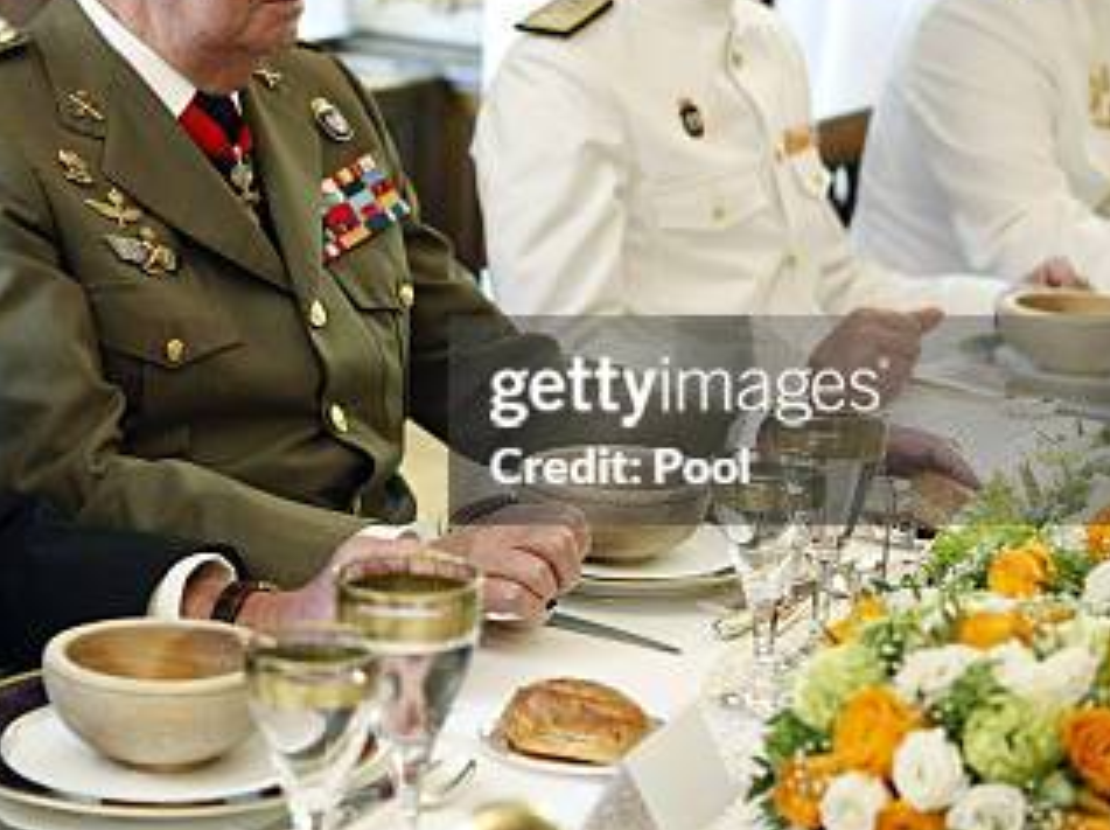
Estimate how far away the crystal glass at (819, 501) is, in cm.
186.2
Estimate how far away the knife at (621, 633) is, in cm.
208.8
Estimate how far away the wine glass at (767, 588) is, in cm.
185.6
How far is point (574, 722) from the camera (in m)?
1.821
